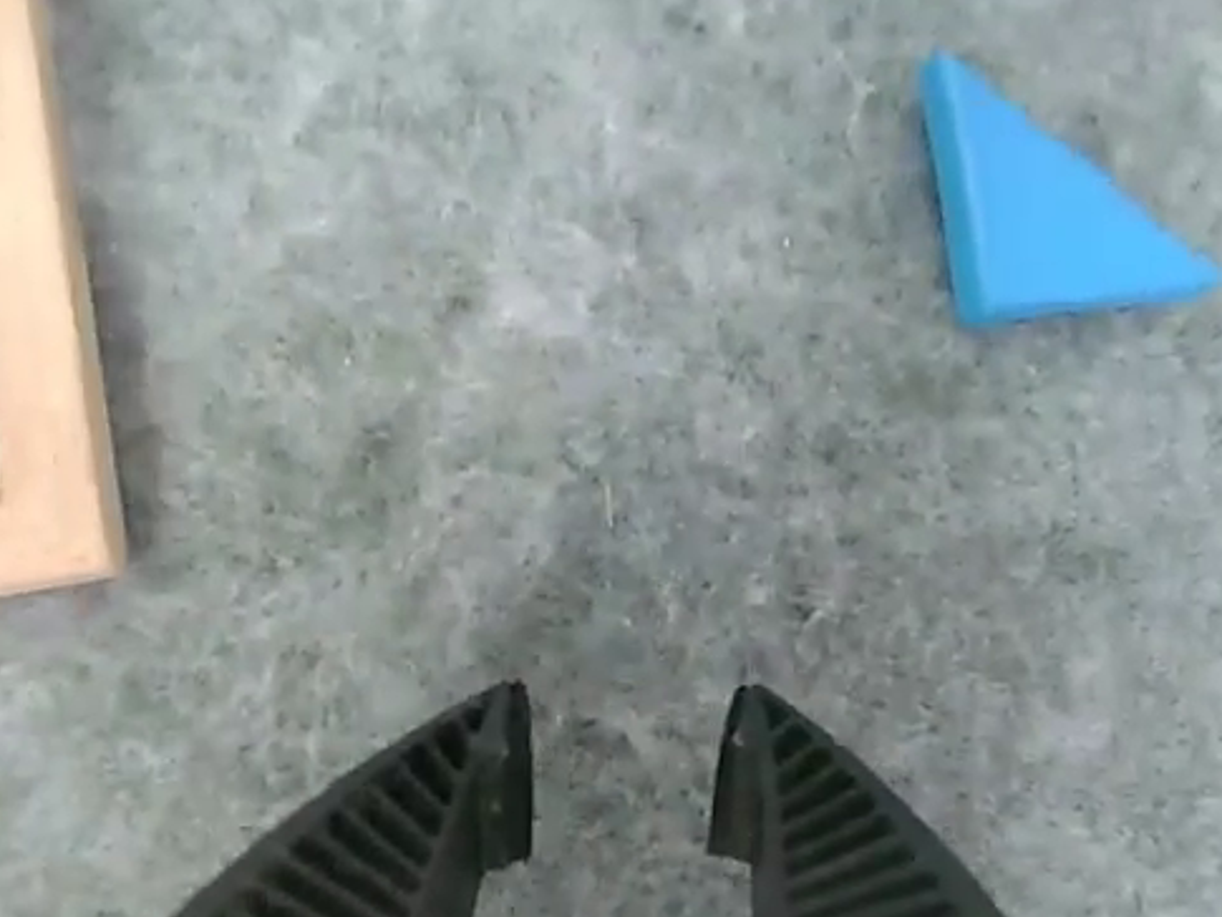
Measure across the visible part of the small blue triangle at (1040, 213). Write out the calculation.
Physical size: about 2.6 cm
Opposite edges: (958, 318), (1086, 156)
Size in pixels = sqrt((1086 - 958)^2 + (318 - 156)^2) = 206 px
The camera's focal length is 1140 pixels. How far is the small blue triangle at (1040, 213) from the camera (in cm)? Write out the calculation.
Distance from the camera = focal length * physical size / size in pixels = 1140 * 2.6 / 206 = 14.4 cm
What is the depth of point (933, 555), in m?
0.15
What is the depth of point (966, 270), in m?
0.15
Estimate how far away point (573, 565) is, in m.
0.14
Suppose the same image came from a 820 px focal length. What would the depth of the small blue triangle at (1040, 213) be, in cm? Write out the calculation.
Distance from the camera = focal length * physical size / size in pixels = 820 * 2.6 / 206 = 10.3 cm
